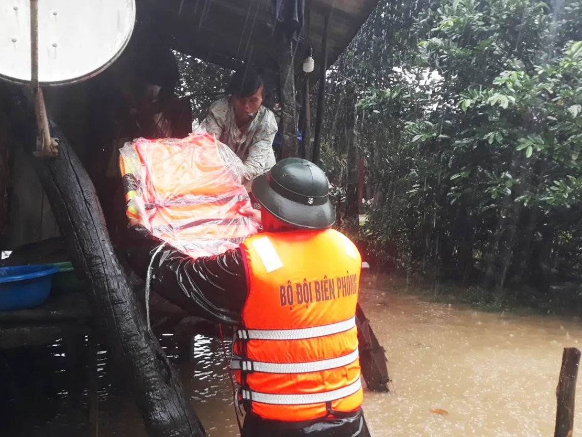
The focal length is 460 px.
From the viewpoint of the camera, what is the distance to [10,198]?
4.68 metres

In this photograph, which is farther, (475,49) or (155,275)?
(475,49)

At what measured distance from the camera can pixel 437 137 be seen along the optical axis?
859cm

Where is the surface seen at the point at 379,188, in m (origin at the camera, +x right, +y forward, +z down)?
(2.14, 11.09, -0.72)

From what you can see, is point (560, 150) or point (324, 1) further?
point (560, 150)

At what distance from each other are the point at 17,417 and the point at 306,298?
364cm

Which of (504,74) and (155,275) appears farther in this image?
(504,74)

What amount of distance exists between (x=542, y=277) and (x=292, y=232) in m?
8.43

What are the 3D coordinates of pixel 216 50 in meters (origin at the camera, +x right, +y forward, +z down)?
(-1.04, 6.44, -2.35)

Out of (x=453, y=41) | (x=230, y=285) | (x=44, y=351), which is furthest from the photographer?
(x=453, y=41)

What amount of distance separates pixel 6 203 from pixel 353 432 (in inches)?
162

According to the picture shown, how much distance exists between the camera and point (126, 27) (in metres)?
2.16

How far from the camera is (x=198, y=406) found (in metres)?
4.47

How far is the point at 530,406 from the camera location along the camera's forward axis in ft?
15.3

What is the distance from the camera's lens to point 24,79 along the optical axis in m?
1.98

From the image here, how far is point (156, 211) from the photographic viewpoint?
2.56 meters

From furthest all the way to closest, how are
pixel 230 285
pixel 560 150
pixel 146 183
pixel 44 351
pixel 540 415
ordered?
pixel 560 150
pixel 44 351
pixel 540 415
pixel 146 183
pixel 230 285

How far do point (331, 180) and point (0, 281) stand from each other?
10.6m

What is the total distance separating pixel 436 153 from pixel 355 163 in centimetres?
338

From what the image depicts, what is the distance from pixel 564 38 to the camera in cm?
793

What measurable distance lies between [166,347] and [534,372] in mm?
4666

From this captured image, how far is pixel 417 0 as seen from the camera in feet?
33.1

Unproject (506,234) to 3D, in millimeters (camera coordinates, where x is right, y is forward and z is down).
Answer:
(4161, 8806, 314)
